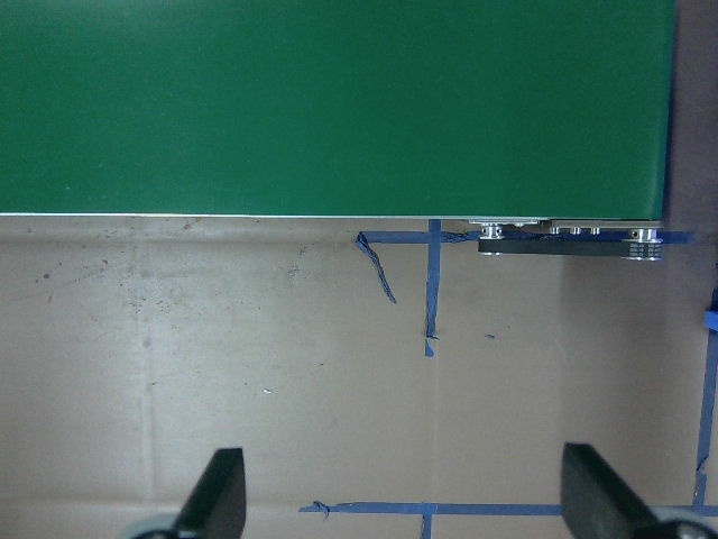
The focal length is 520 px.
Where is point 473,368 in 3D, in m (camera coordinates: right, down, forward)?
(0.096, 0.085, 0.445)

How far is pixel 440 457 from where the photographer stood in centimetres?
45.4

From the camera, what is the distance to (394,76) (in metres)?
0.354

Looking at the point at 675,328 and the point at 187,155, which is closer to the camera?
the point at 187,155

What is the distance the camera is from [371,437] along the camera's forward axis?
453 millimetres

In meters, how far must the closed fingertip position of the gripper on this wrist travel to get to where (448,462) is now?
0.320

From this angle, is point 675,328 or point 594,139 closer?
point 594,139

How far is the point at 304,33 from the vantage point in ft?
1.157

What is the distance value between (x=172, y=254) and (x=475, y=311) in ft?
0.852

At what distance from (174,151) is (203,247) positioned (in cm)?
10.0

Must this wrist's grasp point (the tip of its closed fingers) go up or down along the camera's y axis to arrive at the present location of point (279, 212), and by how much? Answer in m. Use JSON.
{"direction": "up", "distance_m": 0.097}

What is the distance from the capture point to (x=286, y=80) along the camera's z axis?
0.356 metres

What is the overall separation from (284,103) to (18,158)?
192mm

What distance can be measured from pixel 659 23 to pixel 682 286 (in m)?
0.210

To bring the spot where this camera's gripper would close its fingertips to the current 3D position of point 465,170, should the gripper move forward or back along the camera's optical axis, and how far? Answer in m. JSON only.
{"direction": "forward", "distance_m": 0.198}

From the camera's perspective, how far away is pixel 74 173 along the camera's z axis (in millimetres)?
365

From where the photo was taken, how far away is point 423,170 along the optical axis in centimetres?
35.9

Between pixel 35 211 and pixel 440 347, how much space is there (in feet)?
1.068

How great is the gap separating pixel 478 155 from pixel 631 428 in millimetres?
277

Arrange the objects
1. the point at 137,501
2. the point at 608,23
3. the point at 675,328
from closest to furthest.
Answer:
the point at 608,23 < the point at 675,328 < the point at 137,501

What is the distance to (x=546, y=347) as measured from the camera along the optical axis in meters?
0.441

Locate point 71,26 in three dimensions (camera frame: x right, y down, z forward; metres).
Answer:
(-0.199, -0.167, 0.355)

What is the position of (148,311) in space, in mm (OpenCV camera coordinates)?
(-182, 36, 446)

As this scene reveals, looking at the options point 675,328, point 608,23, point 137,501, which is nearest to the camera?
point 608,23

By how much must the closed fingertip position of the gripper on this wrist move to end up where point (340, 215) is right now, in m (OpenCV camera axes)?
(-0.026, -0.096, 0.204)

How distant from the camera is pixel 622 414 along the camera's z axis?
44.6 centimetres

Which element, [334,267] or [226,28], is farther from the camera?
[334,267]
